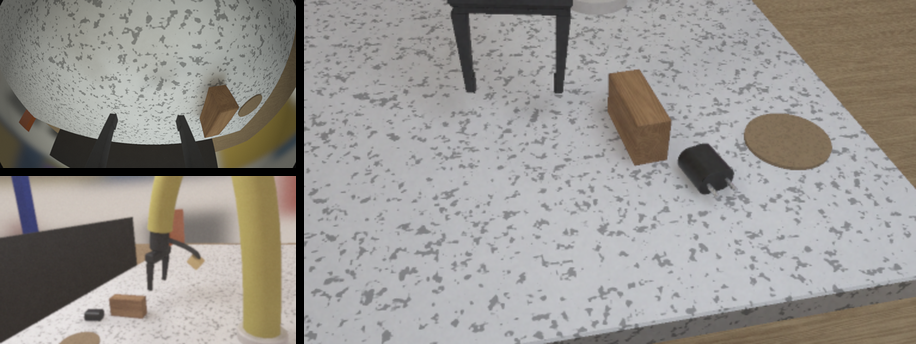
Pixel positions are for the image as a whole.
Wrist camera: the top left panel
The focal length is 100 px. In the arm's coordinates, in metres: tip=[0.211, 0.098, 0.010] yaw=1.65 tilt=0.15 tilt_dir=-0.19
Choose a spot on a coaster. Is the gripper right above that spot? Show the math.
Coaster: at (250, 105)
Going straight down, the gripper lands at: (148, 93)
Offset right in the image ≈ 0.259 m
Offset up in the image ≈ -0.033 m
Image right, in the arm's axes = (cos(yaw), sin(yaw)) = (cos(1.65), sin(1.65)) = (-0.079, 0.997)
Image up, in the arm's axes = (-sin(yaw), cos(yaw)) = (-0.997, -0.079)
Move = offset right · image right + offset up · image up = 0.259 · (-0.079, 0.997) + (-0.033) · (-0.997, -0.079) = (0.012, 0.261) m
New position = tip + move = (0.211, 0.098) + (0.012, 0.261) = (0.223, 0.359) m
Distance to move = √(0.012² + 0.261²) = 0.261 m
Lined up (within 0.02 m)? 0.261 ≥ 0.02, so no
